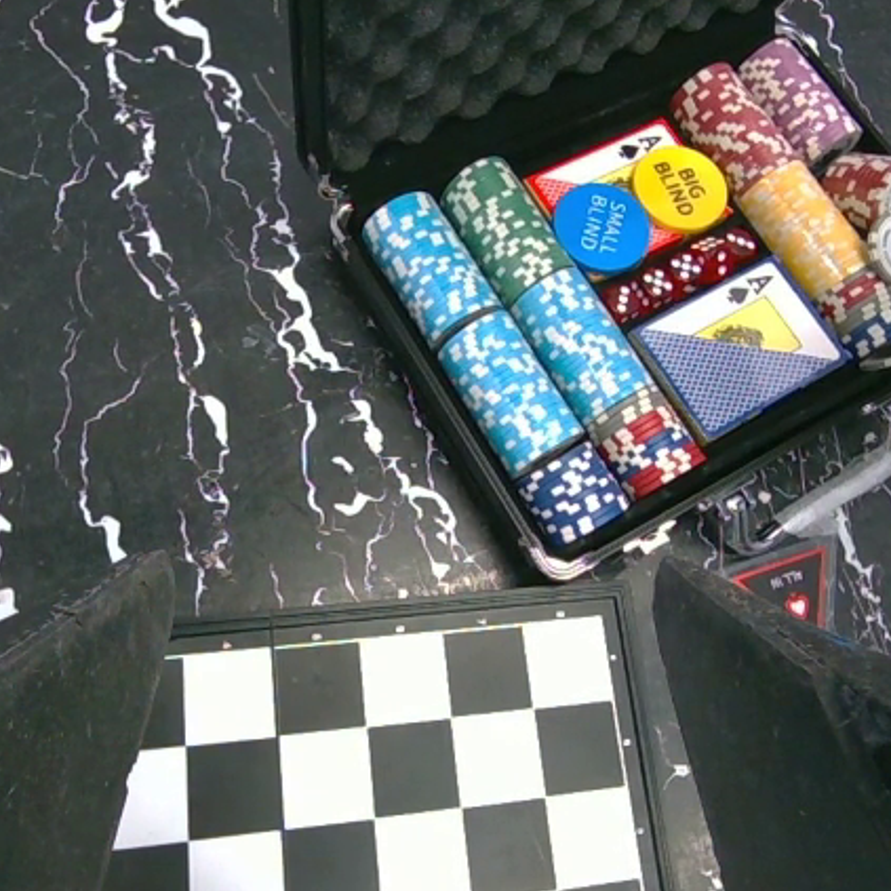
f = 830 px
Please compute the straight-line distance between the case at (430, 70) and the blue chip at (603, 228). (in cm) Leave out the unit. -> 11.3
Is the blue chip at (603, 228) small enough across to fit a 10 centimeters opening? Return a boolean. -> true
